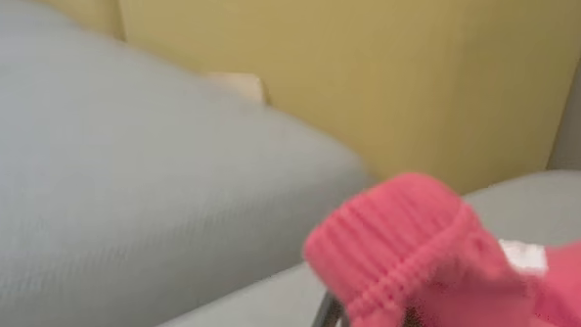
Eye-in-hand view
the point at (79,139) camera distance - 0.59 m
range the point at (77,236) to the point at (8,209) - 0.07 m
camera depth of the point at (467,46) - 0.56 m
